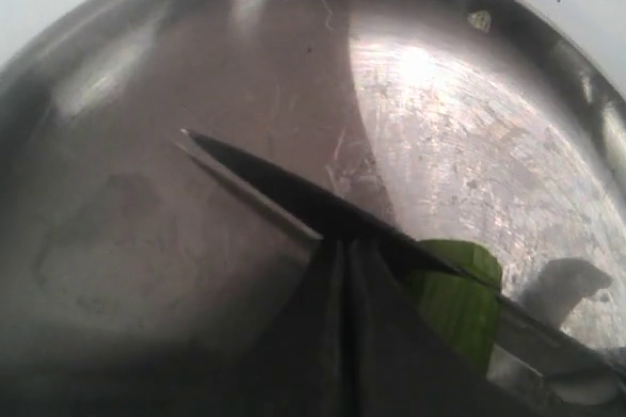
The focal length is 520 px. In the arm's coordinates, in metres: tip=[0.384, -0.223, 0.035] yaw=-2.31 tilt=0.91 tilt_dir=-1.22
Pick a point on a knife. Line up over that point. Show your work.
Knife: at (267, 185)
Going straight down, the gripper lands at: (309, 287)
Error right in the picture: about -0.015 m
Error up in the picture: about 0.024 m
Picture right, in the arm's axes = (cos(yaw), sin(yaw)) = (cos(-2.31), sin(-2.31)) = (-0.674, -0.739)
Picture up, in the arm's axes = (-sin(yaw), cos(yaw)) = (0.739, -0.674)
Move = error right * picture right + error up * picture up = -0.015 * (-0.674, -0.739) + 0.024 * (0.739, -0.674) = (0.028, -0.005) m
Target = tip + move = (0.384, -0.223) + (0.028, -0.005) = (0.412, -0.228) m
Length of the move = sqrt(0.028^2 + (-0.005)^2) = 0.028 m
Lined up to begin with (within 0.02 m)? 0.028 >= 0.02, so no
